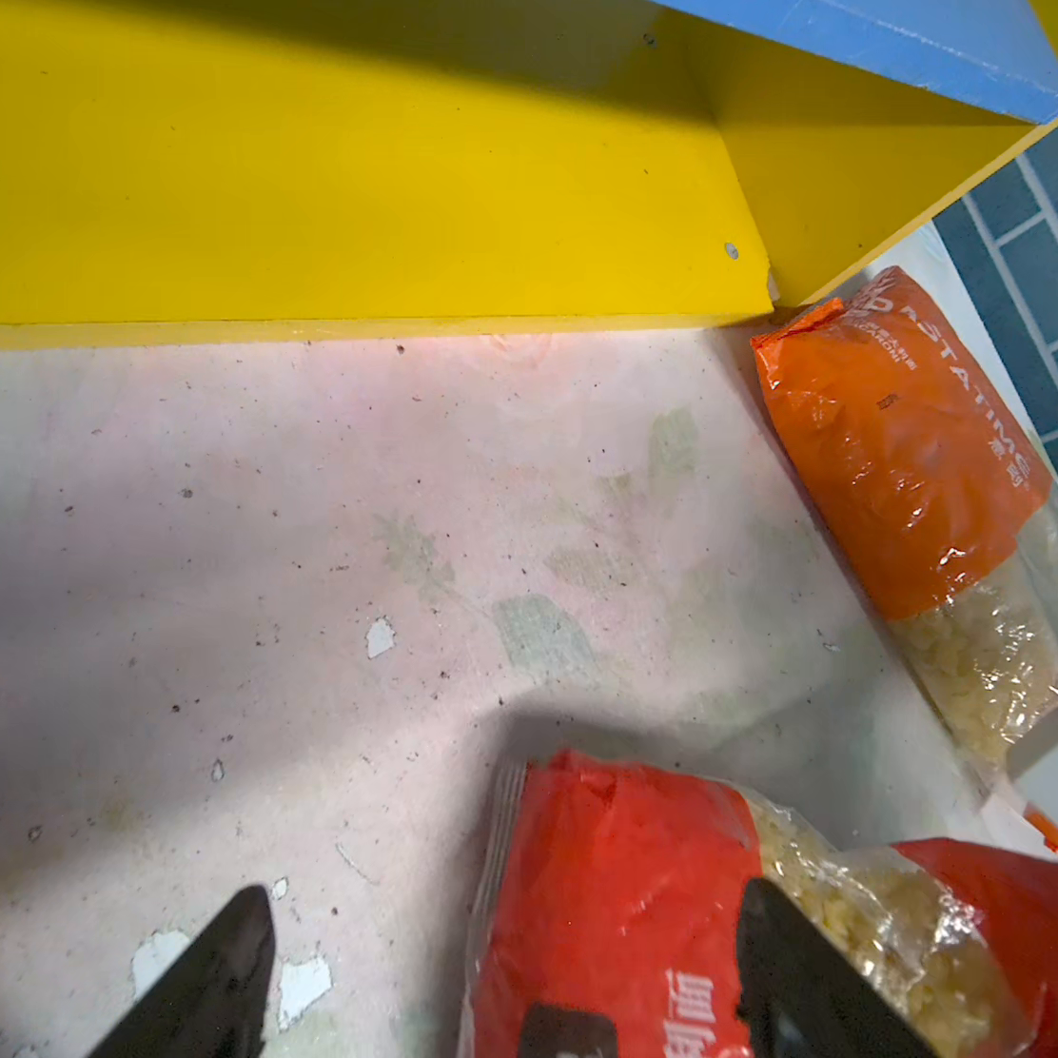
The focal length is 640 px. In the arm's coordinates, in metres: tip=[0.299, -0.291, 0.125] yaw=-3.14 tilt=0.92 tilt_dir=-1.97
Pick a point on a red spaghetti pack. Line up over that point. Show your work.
Red spaghetti pack: pixel (991, 941)
Going straight down, the gripper lands at: (313, 852)
Offset right in the picture ≈ 0.174 m
Offset up in the picture ≈ -0.023 m
Picture right, in the arm's axes = (cos(yaw), sin(yaw)) = (cos(-3.14), sin(-3.14)) = (-1.000, -0.002)
Picture up, in the arm's axes = (-sin(yaw), cos(yaw)) = (0.002, -1.000)
Move = offset right * picture right + offset up * picture up = 0.174 * (-1.000, -0.002) + (-0.023) * (0.002, -1.000) = (-0.174, 0.023) m
Goal = tip + move = (0.299, -0.291) + (-0.174, 0.023) = (0.125, -0.268) m
Length of the move = sqrt((-0.174)^2 + 0.023^2) = 0.176 m
Lined up already (within 0.02 m)? 0.176 >= 0.02, so no
